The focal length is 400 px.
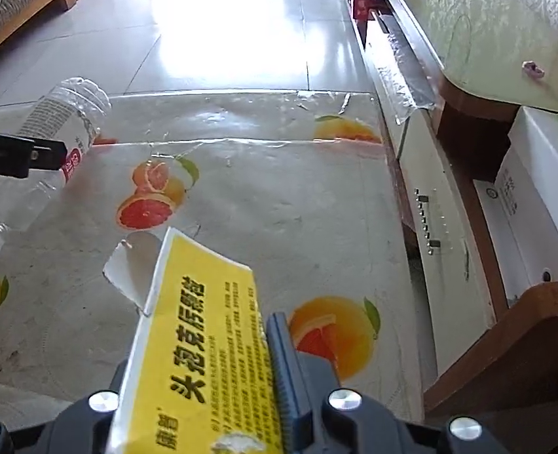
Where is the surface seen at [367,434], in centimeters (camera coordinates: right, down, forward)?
(1.9, 4.1, 7.2)

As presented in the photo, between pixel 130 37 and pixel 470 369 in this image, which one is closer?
pixel 470 369

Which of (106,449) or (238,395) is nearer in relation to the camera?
(106,449)

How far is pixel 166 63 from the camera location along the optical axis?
1317 millimetres

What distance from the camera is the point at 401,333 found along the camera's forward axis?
219 millimetres

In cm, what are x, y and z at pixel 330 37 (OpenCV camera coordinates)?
(21.8, -73.2, 144.7)

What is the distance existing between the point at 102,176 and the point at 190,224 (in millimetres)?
97

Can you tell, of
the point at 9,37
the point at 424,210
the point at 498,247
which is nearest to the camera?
the point at 498,247

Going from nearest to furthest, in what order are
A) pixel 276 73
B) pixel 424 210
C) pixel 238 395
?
pixel 238 395
pixel 424 210
pixel 276 73

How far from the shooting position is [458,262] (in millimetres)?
520

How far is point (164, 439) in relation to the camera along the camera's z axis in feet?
0.222

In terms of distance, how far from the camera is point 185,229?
10.62 inches

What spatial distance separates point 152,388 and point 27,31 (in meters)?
2.352

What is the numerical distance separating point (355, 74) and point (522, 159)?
0.913m

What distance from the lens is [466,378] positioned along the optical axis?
1.448 ft

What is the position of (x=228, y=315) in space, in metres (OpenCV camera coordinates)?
(-0.014, 0.026, 0.117)

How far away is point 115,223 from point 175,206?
0.046 m

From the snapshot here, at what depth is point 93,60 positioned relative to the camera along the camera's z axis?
1.377 metres

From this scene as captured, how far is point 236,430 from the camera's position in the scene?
7.9 cm

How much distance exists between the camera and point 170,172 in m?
0.306

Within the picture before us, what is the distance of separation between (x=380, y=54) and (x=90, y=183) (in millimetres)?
735

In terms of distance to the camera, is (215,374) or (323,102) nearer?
(215,374)

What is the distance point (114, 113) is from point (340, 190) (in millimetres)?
232
